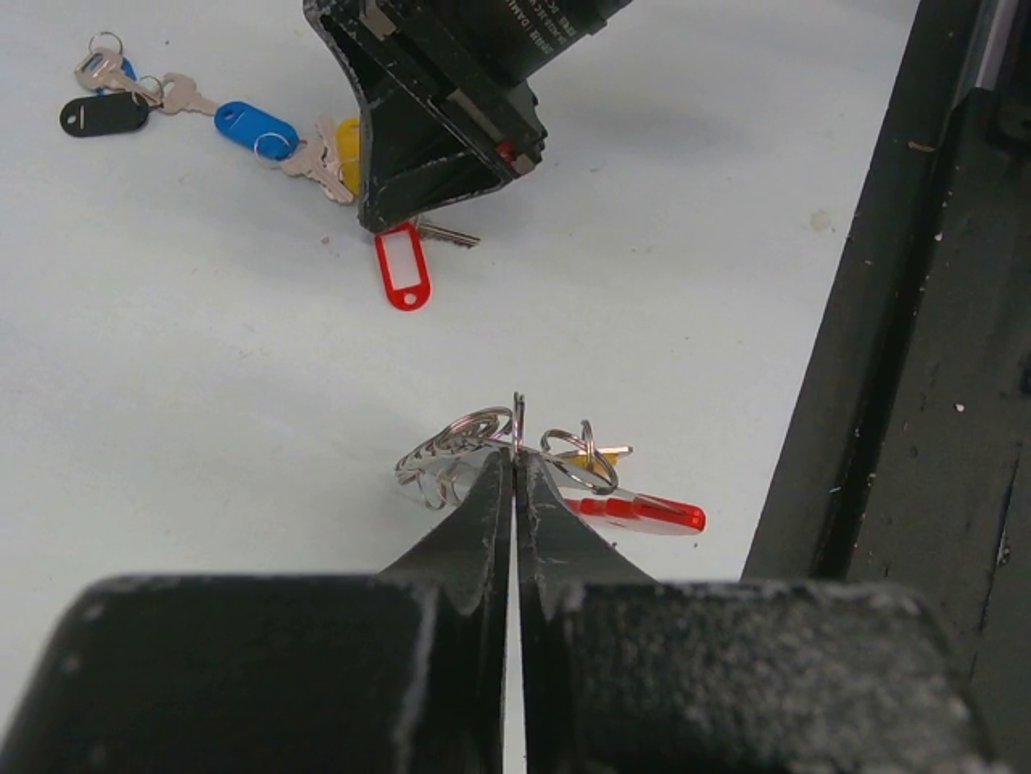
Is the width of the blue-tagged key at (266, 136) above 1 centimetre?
Yes

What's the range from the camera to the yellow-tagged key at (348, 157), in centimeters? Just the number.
32.5

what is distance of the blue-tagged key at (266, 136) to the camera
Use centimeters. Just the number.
32.8

